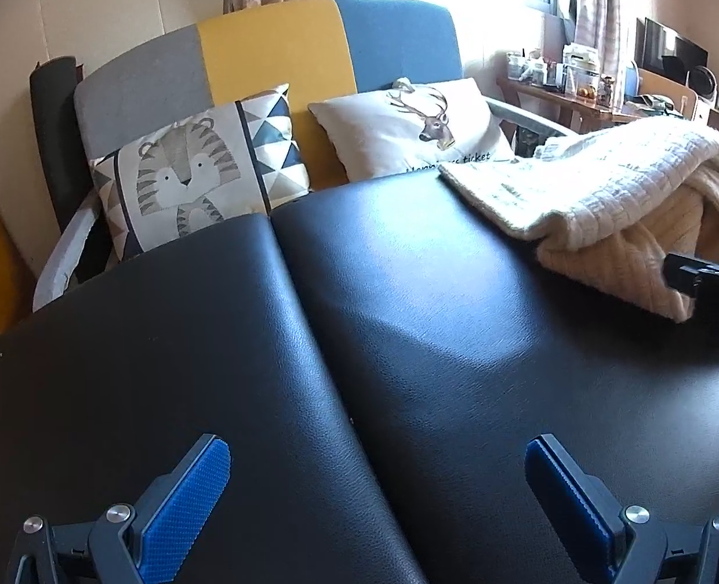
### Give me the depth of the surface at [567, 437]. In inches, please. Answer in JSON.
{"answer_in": 7.3}

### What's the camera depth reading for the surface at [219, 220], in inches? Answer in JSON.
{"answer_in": 29.5}

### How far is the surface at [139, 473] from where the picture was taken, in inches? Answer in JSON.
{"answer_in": 7.7}

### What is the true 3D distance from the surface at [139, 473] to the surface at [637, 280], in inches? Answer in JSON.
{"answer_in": 16.6}

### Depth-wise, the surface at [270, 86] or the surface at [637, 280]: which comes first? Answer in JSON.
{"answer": "surface at [637, 280]"}

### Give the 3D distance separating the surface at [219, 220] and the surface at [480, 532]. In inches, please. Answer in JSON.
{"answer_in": 30.2}

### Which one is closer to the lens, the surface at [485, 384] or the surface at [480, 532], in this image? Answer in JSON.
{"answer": "surface at [480, 532]"}

